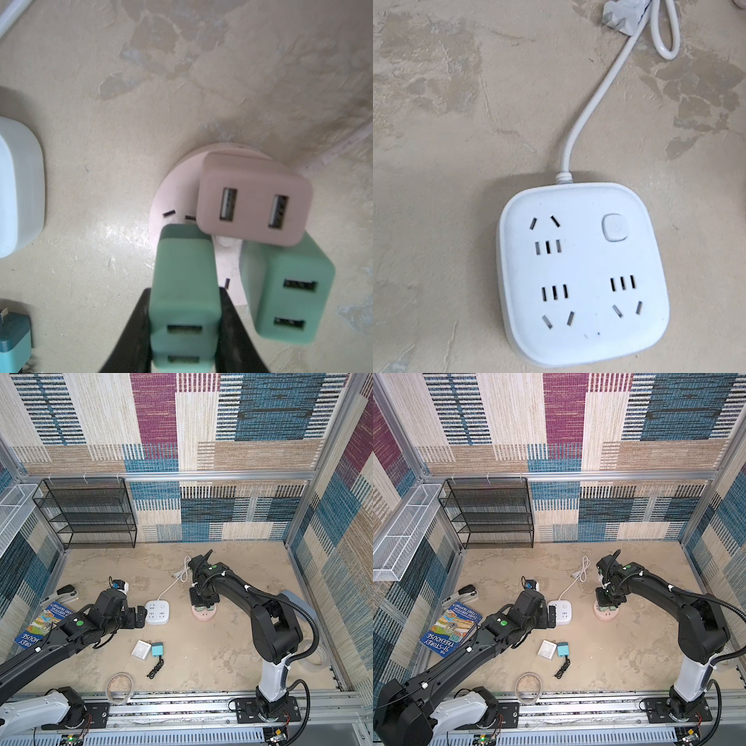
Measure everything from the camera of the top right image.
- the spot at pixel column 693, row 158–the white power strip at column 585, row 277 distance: 0.141 metres.
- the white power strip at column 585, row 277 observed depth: 0.241 metres.
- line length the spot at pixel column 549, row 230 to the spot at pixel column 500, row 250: 0.031 metres.
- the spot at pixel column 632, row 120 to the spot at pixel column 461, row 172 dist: 0.137 metres.
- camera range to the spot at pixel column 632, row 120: 0.326 metres.
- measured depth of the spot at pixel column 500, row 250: 0.238 metres.
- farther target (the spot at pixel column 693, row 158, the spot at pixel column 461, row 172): The spot at pixel column 693, row 158.
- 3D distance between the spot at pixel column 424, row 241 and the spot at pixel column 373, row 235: 0.031 metres.
